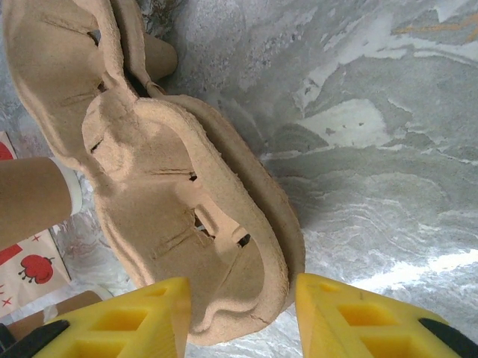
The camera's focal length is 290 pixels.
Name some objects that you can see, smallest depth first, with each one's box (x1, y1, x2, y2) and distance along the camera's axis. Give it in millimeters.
- brown cardboard cup carrier: [3, 0, 305, 345], 161 mm
- brown paper cup: [0, 157, 81, 250], 248 mm
- paper with red apple: [0, 132, 70, 317], 344 mm

